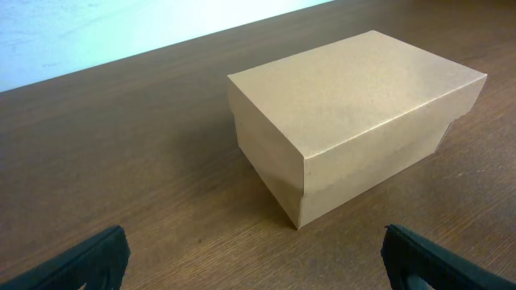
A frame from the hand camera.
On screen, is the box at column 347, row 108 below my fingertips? No.
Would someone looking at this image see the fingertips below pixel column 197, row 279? No.
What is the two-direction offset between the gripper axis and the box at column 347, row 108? 72 millimeters to the right and 6 millimeters up, roughly.
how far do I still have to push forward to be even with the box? Looks like 133 millimeters.
